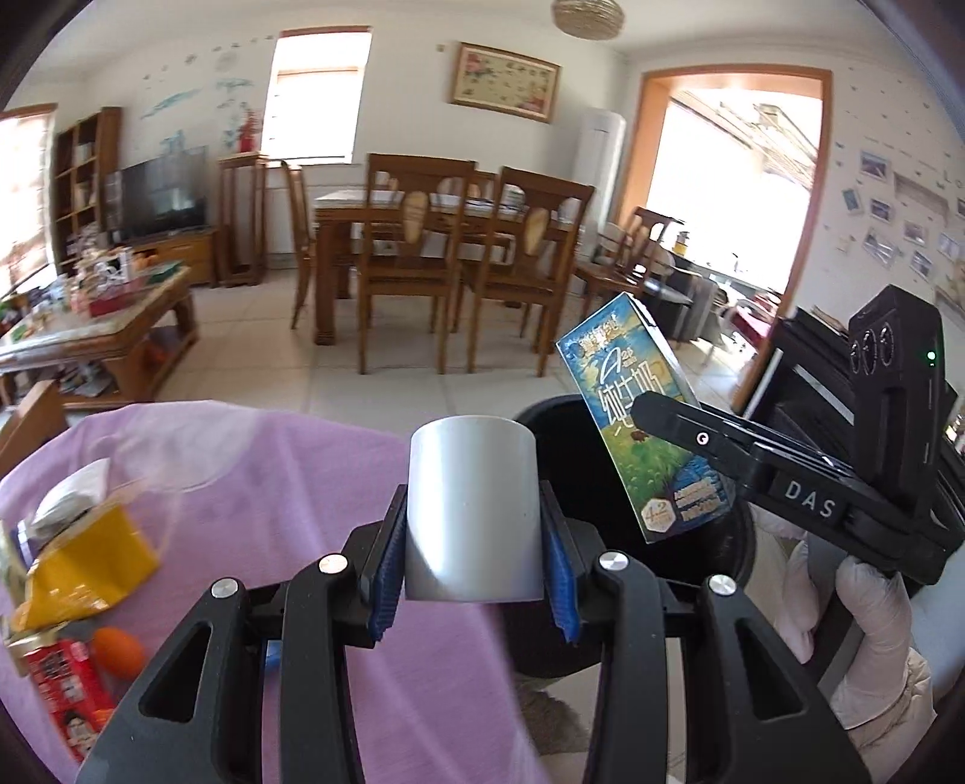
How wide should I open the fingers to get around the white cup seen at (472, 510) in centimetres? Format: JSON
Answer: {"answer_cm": 3.7}
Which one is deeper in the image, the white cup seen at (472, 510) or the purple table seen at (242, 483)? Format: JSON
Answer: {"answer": "purple table"}
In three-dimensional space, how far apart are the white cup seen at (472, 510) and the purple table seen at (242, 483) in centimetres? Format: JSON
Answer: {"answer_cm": 24.4}
